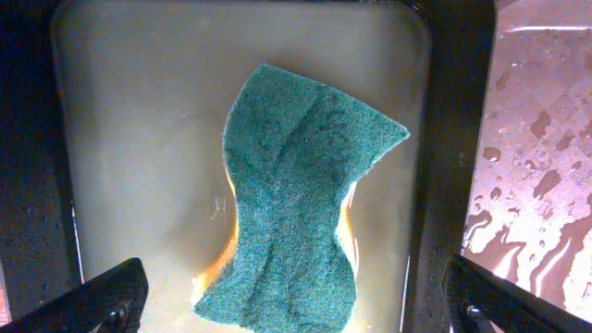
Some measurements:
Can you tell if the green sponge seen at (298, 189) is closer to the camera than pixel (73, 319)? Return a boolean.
False
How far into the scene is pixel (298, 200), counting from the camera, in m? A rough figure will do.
Approximately 0.13 metres.
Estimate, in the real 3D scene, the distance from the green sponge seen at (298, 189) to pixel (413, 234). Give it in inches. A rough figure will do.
I'd say 3 inches.
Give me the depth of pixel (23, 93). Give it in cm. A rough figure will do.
Pixel (23, 93) sits about 12 centimetres away.
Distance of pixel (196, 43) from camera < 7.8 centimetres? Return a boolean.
False
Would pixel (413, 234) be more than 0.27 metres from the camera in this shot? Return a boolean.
False
